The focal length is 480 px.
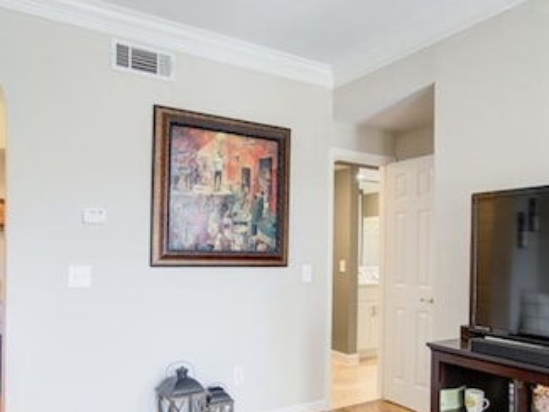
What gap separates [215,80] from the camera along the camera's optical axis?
137 inches

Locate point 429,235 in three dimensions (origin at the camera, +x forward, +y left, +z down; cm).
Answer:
(377, -124, 24)

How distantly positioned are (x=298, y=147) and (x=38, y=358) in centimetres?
232

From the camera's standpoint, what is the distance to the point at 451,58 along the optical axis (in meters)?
3.00

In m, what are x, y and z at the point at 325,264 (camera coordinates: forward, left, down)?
(3.90, -0.42, 0.49)

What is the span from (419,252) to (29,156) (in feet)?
9.38

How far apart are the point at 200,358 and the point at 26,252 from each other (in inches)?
51.9

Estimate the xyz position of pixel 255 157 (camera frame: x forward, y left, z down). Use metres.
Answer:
(3.59, 0.13, -0.35)

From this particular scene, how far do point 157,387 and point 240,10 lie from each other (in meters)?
2.46

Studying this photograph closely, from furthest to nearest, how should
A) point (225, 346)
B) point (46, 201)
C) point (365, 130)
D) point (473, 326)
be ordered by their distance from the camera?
1. point (365, 130)
2. point (225, 346)
3. point (46, 201)
4. point (473, 326)

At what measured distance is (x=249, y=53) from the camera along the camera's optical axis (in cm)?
359

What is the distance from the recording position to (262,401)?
3525 mm

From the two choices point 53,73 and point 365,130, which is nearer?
point 53,73

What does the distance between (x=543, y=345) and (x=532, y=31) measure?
1.63 meters

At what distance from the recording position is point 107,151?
3.05 m

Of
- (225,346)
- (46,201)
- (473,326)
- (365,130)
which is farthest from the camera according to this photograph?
(365,130)

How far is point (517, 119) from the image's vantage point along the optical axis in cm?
261

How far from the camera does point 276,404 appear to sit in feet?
11.8

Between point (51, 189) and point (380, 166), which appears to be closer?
point (51, 189)

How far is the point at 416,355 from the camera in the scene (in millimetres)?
3797

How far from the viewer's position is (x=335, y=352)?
561 cm

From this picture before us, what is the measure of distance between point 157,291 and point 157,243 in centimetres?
32

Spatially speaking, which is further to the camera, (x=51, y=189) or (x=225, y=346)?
(x=225, y=346)
